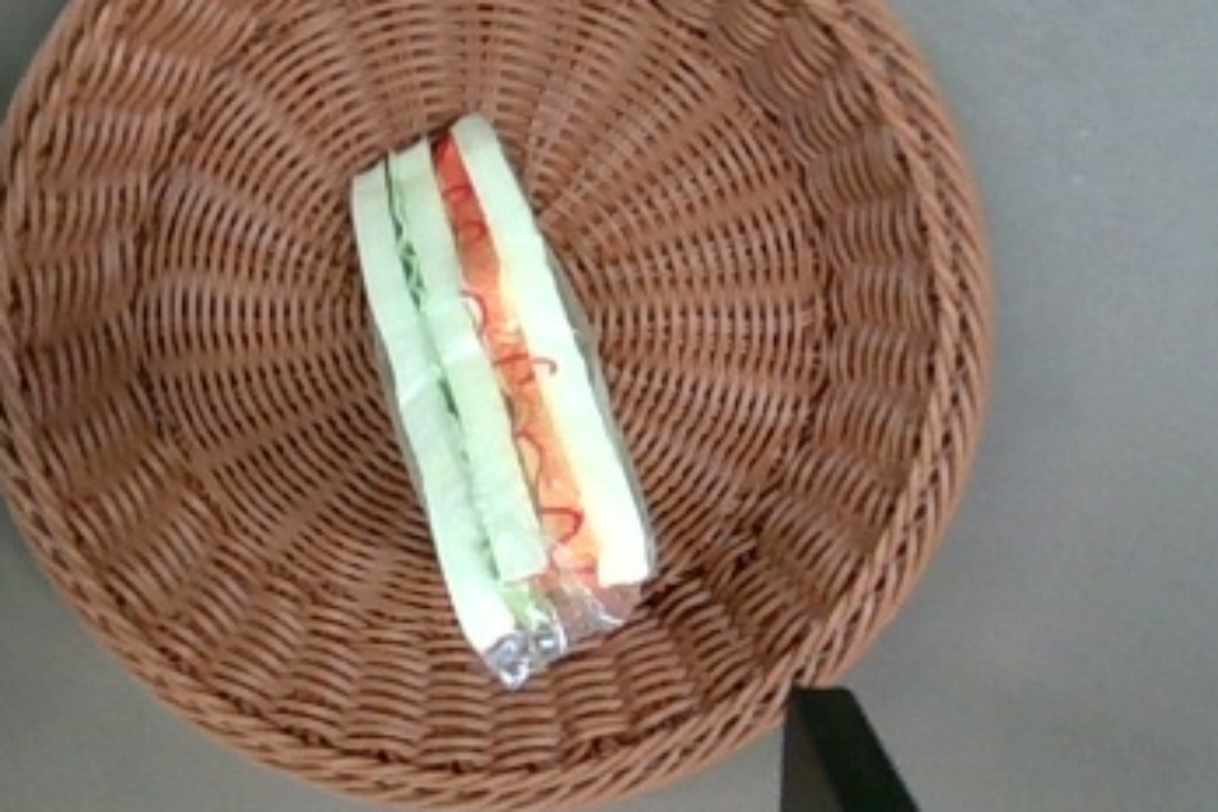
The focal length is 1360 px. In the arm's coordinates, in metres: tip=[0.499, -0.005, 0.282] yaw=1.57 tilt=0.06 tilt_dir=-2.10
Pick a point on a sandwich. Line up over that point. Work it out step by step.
Sandwich: pixel (495, 397)
Going straight down, the gripper lands at: (483, 378)
Offset right in the image ≈ 0.003 m
Offset up in the image ≈ -0.005 m
Image right, in the arm's axes = (cos(yaw), sin(yaw)) = (cos(1.57), sin(1.57)) = (0.001, 1.000)
Image up, in the arm's axes = (-sin(yaw), cos(yaw)) = (-1.000, 0.001)
Move = offset right · image right + offset up · image up = 0.003 · (0.001, 1.000) + (-0.005) · (-1.000, 0.001) = (0.005, 0.003) m
Goal = tip + move = (0.499, -0.005) + (0.005, 0.003) = (0.504, -0.002) m
Length of the move = √(0.005² + 0.003²) = 0.006 m
Lined up already (within 0.02 m)? 0.006 < 0.02, so yes
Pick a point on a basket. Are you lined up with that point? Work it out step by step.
Basket: pixel (155, 47)
Going straight down, the gripper lands at: (483, 378)
Offset right in the image ≈ -0.098 m
Offset up in the image ≈ 0.086 m
Image right, in the arm's axes = (cos(yaw), sin(yaw)) = (cos(1.57), sin(1.57)) = (0.001, 1.000)
Image up, in the arm's axes = (-sin(yaw), cos(yaw)) = (-1.000, 0.001)
Move = offset right · image right + offset up · image up = -0.098 · (0.001, 1.000) + 0.086 · (-1.000, 0.001) = (-0.086, -0.098) m
Goal = tip + move = (0.499, -0.005) + (-0.086, -0.098) = (0.413, -0.103) m
Length of the move = √((-0.086)² + (-0.098)²) = 0.130 m
Lined up (within 0.02 m)? 0.130 ≥ 0.02, so no
